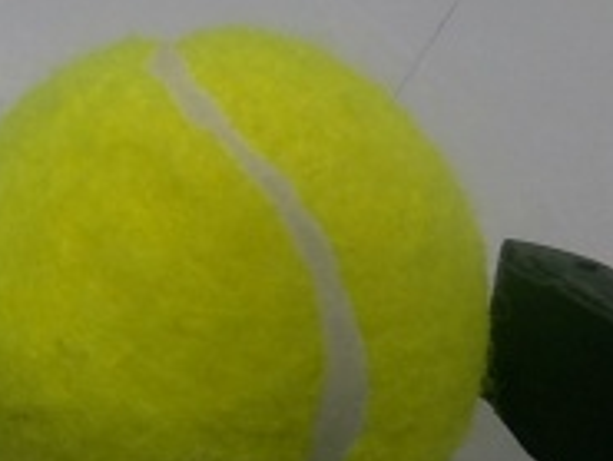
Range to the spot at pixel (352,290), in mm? 65
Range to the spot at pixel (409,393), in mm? 69
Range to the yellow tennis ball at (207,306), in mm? 60
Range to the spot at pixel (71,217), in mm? 62
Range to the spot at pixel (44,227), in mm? 62
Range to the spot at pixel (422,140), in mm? 69
